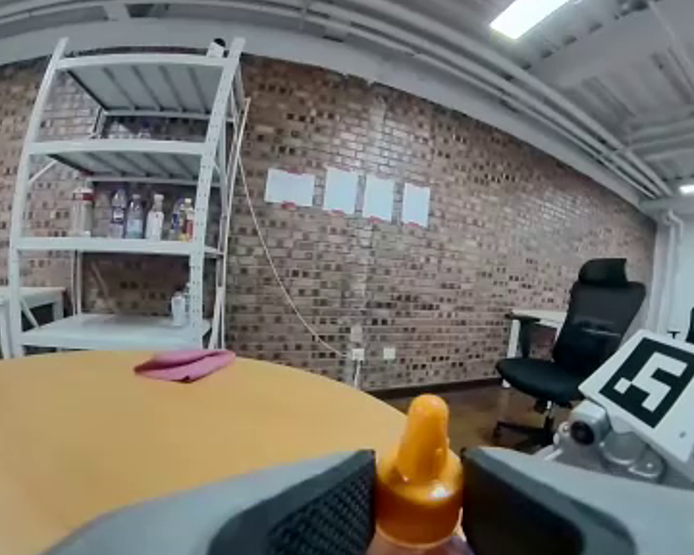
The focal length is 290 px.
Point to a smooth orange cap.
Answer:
[421,471]

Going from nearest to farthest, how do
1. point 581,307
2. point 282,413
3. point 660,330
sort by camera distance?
point 282,413, point 581,307, point 660,330

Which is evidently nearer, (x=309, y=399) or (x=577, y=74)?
(x=309, y=399)

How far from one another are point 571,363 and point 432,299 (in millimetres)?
1112

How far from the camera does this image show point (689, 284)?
7.361ft

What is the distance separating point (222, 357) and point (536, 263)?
2736 millimetres

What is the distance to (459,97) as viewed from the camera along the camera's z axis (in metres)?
2.12

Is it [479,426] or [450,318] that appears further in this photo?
[450,318]

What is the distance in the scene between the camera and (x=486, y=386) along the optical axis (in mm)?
2301

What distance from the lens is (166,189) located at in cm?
171.9

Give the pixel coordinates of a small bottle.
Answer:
(415, 554)

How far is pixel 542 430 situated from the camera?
133.2cm

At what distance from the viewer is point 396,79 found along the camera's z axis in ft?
6.57

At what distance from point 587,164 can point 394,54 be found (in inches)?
93.45

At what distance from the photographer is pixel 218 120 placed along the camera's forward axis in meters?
1.20

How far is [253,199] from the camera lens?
1.83 meters

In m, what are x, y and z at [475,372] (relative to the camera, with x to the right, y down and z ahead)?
(1.107, 0.840, 2.289)

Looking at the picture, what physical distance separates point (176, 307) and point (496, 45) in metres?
2.88

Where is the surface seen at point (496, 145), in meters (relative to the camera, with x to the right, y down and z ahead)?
(1.238, -1.195, 2.228)
